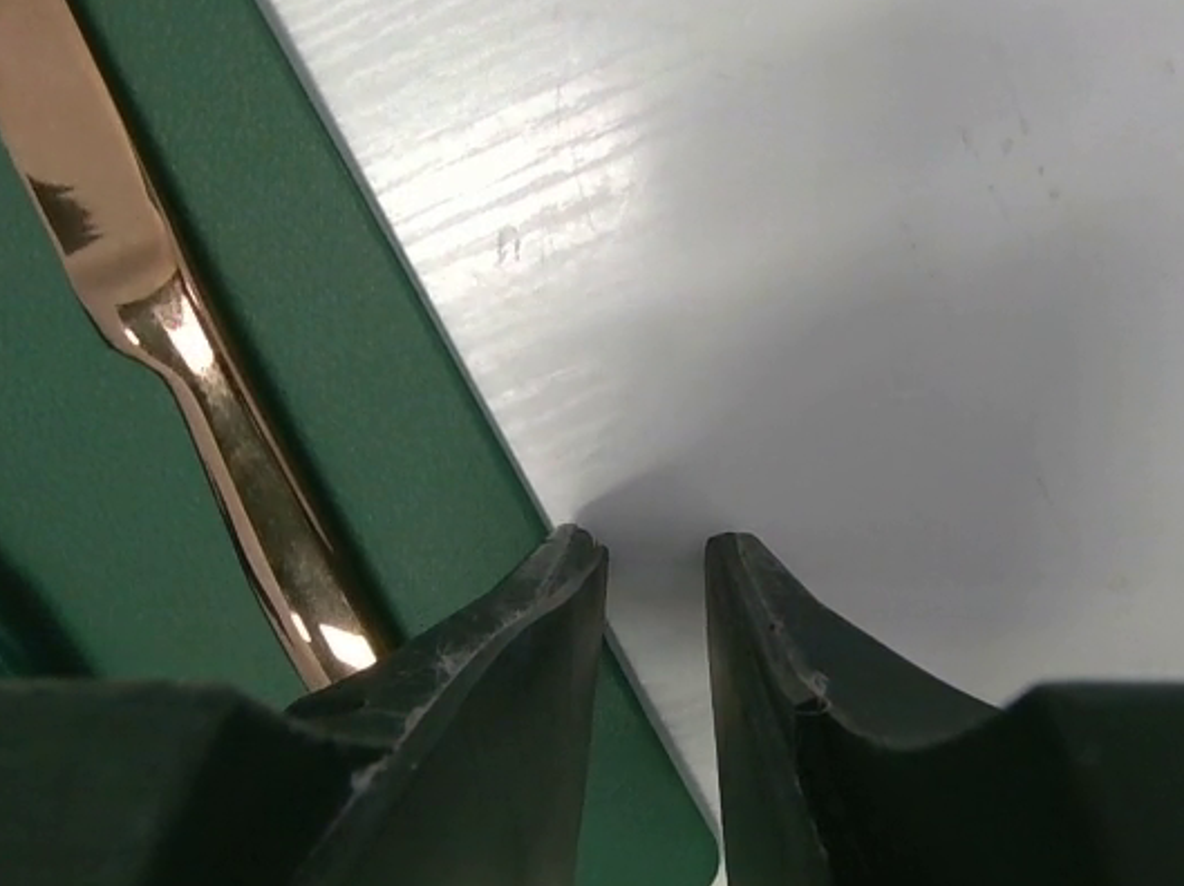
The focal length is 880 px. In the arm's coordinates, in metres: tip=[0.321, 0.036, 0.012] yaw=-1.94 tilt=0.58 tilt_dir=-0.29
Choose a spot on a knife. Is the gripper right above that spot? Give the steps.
Knife: at (25, 50)
Where the gripper would land: (654, 545)
Offset right in the image ~ -0.094 m
Offset up in the image ~ 0.078 m
Image right, in the arm's axes = (cos(yaw), sin(yaw)) = (cos(-1.94), sin(-1.94)) = (-0.361, -0.933)
Image up, in the arm's axes = (-sin(yaw), cos(yaw)) = (0.933, -0.361)
Move = offset right * image right + offset up * image up = -0.094 * (-0.361, -0.933) + 0.078 * (0.933, -0.361) = (0.107, 0.060) m
New position = tip + move = (0.321, 0.036) + (0.107, 0.060) = (0.428, 0.096) m
Length of the move = sqrt(0.107**2 + 0.060**2) = 0.123 m
Lined up (within 0.02 m)? 0.123 >= 0.02, so no
